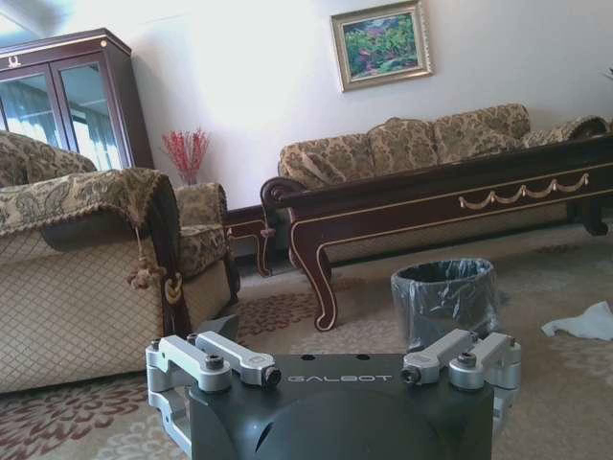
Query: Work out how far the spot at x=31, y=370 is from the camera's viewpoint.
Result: 46 inches.
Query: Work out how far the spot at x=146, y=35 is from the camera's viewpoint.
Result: 131 inches.
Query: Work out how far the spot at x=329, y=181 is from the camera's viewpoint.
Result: 100 inches.
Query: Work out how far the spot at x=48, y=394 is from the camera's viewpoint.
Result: 49 inches.
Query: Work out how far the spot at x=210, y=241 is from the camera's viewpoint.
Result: 62 inches.
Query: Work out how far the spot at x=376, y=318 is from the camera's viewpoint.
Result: 55 inches.
